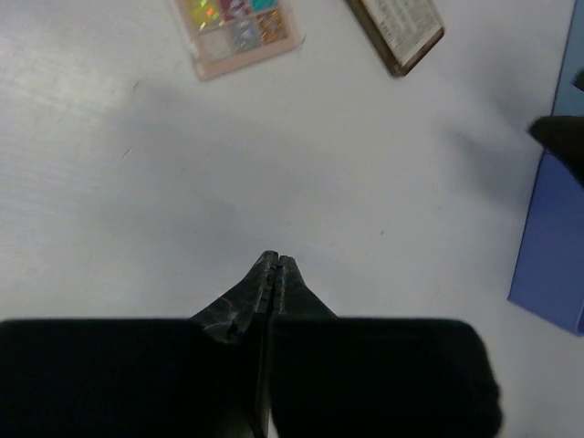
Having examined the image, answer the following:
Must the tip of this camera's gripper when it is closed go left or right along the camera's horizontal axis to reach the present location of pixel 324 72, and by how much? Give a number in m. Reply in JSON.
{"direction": "right", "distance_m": 0.029}

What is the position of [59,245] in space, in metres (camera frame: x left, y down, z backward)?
(0.142, 0.014, -0.217)

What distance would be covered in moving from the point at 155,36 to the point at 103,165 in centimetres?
8.2

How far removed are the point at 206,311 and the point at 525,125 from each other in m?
0.371

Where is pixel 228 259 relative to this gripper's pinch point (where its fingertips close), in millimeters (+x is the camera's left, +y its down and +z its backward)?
(40, 10, -112)

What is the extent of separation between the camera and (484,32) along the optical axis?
0.970ft

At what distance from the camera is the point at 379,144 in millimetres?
284

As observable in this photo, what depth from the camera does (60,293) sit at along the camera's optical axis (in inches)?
8.82

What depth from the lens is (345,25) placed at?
0.249m

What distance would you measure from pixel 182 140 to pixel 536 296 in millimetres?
376

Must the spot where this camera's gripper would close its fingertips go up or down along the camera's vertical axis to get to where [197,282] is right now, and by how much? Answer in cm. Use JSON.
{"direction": "down", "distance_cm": 2.6}

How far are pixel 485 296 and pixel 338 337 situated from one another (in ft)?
1.356

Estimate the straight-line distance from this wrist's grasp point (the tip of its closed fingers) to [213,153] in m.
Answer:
0.117

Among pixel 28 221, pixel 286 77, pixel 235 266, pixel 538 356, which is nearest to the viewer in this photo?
pixel 28 221

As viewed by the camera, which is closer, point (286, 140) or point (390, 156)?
point (286, 140)

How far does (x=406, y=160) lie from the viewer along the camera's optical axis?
29.8 cm

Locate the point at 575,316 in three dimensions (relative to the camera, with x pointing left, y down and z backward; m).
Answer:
(-0.269, 0.089, -0.337)

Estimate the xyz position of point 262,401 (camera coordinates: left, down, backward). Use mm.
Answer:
(6, 38, -76)

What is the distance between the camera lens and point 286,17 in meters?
0.230

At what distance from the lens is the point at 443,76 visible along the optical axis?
291mm

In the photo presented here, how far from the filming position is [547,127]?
20.8 cm

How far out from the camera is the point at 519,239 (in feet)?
1.254

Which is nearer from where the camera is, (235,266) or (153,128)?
(153,128)

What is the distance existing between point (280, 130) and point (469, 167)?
0.188m

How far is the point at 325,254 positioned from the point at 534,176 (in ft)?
0.805

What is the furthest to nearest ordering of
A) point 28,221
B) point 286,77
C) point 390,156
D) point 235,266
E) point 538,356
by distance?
point 538,356
point 390,156
point 235,266
point 286,77
point 28,221

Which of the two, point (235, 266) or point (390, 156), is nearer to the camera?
point (235, 266)
